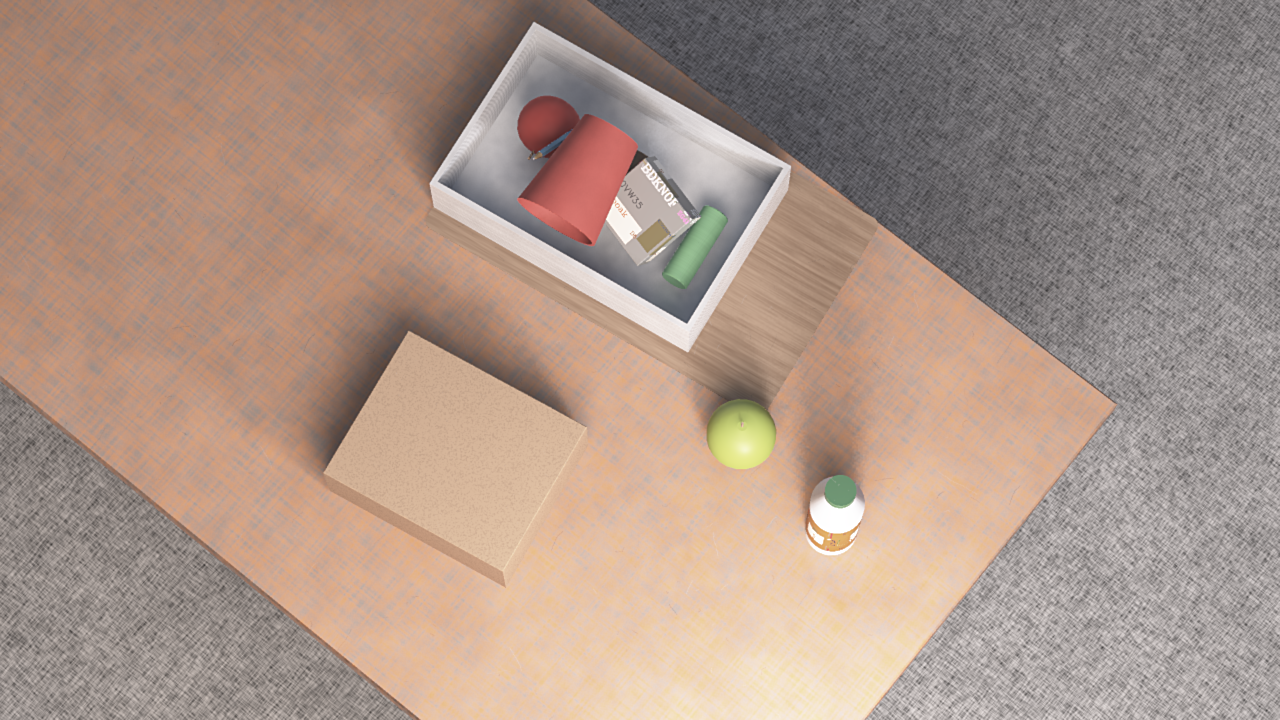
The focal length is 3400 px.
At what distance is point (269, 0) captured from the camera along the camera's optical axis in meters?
3.52

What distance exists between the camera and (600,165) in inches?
131.09

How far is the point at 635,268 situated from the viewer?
3437 millimetres

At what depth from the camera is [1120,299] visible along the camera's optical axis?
4064 mm

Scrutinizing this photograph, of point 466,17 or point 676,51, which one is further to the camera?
point 676,51

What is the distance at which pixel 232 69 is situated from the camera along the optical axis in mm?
3498

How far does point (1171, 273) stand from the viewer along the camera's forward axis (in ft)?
13.36

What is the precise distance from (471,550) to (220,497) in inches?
10.81

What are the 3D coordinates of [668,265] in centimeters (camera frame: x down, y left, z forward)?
(-9.5, -2.9, 341.3)

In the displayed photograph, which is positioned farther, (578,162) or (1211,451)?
(1211,451)

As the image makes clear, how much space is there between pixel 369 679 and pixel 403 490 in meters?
0.19

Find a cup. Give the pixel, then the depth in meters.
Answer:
[581,180], 3.322 meters

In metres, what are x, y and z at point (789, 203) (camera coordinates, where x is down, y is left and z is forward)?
(-0.159, -0.152, 3.459)

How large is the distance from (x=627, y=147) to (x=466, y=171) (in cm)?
20.3

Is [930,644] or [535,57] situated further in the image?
[930,644]

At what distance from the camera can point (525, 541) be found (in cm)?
331.8

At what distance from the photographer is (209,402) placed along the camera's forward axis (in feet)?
11.16

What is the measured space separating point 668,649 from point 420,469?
30.1 cm
